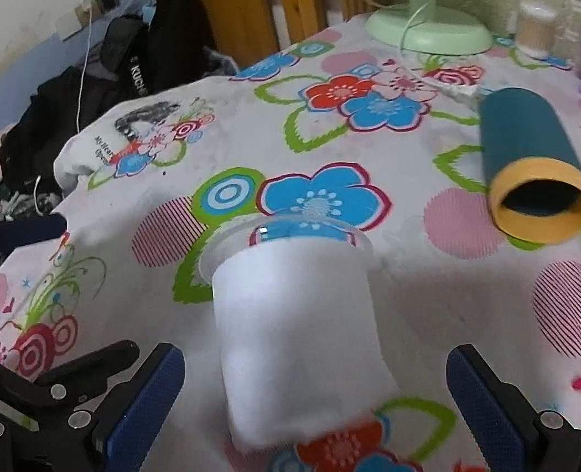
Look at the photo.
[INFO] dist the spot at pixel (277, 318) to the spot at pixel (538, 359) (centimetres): 14
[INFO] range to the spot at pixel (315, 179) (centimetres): 24
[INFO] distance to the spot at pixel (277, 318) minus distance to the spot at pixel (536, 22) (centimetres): -17
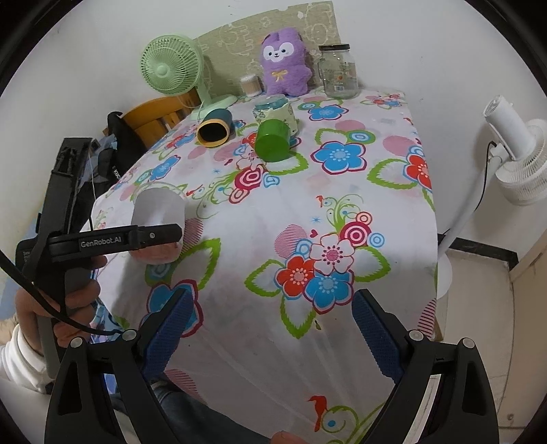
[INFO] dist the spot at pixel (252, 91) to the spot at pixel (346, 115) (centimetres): 39
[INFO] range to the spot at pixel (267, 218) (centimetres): 23
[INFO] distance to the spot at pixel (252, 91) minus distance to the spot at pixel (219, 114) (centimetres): 19
